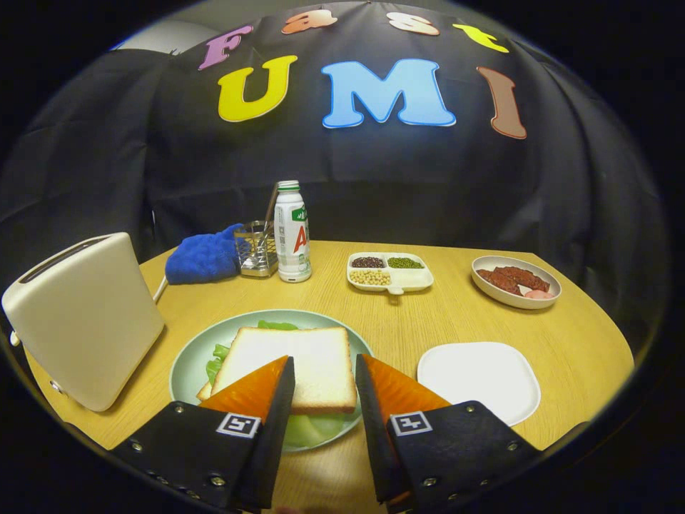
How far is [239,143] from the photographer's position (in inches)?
23.77

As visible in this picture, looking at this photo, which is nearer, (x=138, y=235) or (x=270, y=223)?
(x=270, y=223)

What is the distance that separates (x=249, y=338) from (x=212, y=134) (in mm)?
787

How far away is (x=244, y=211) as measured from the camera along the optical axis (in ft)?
2.274

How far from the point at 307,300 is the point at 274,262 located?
0.140m

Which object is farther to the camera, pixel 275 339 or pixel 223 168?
pixel 223 168

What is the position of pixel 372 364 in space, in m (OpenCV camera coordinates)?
(0.019, 0.074, 0.127)

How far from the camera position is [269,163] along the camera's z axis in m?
0.614

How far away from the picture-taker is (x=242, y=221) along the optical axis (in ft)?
2.324

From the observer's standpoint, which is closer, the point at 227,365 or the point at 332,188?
the point at 227,365

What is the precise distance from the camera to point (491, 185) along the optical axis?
0.527m

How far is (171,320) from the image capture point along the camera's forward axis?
28.8cm

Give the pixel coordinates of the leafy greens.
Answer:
(220, 353)

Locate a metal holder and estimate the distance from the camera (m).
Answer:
(255, 250), 0.448 m

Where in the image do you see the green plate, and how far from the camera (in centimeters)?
(187,365), 18.5 centimeters

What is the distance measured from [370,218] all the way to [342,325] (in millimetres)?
434

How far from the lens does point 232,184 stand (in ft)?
2.171

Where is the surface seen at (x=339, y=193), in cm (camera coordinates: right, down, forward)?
(-0.7, -19.7, 61.3)

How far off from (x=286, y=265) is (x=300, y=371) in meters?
0.288

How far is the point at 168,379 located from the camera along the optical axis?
178mm
